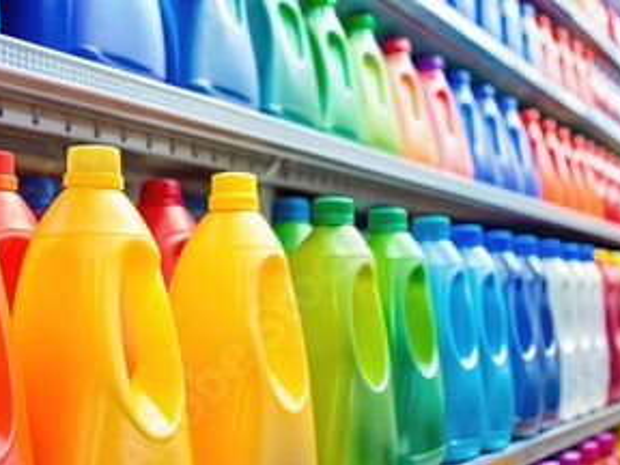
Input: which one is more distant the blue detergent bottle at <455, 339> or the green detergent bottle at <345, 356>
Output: blue detergent bottle
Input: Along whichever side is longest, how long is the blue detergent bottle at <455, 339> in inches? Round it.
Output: 10
